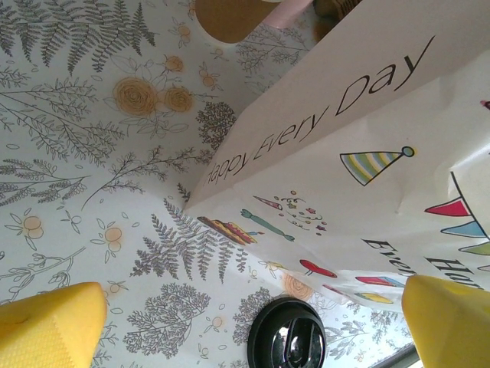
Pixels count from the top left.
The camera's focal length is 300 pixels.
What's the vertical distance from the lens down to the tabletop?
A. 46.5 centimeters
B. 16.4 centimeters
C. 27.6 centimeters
C. 27.6 centimeters
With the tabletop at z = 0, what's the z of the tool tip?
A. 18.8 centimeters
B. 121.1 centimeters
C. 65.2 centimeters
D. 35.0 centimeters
A. 18.8 centimeters
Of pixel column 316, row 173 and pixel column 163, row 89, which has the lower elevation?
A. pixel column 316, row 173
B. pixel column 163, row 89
B. pixel column 163, row 89
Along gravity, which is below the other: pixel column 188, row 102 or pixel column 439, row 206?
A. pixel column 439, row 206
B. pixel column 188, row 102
B. pixel column 188, row 102
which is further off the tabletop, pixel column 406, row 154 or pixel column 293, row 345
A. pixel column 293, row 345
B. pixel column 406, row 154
B. pixel column 406, row 154
